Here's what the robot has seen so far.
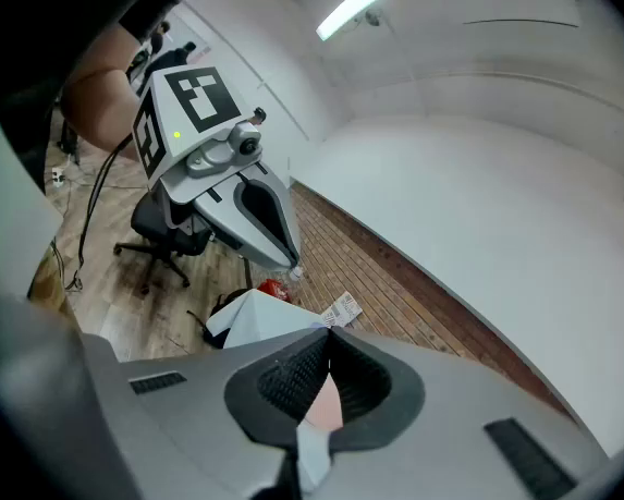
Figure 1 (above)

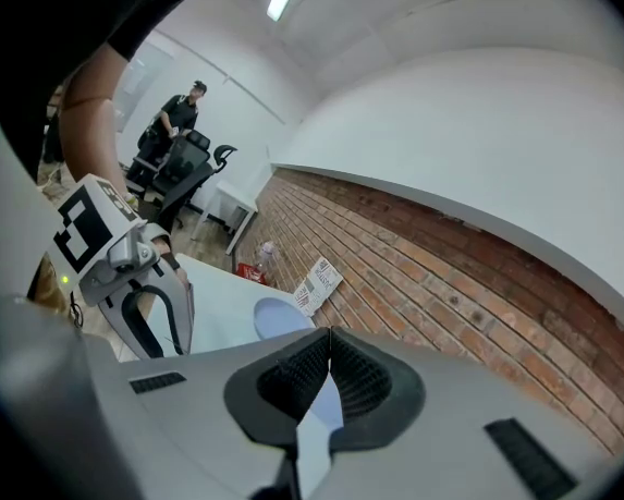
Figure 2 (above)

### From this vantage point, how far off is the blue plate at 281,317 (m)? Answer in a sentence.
The depth is 0.66 m.

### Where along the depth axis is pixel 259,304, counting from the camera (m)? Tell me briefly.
Maybe 0.62 m.

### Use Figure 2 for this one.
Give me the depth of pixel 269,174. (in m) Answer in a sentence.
I'd estimate 2.91 m.

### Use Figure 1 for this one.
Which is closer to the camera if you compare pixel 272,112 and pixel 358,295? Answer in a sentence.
Pretty sure it's pixel 358,295.

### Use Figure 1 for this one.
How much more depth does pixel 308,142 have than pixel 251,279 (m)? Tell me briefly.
by 0.75 m

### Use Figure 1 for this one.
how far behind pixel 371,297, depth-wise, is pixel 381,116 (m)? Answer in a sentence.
Depth difference is 1.12 m.

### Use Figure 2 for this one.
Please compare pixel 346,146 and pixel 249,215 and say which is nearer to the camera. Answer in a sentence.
The nearer one is pixel 346,146.

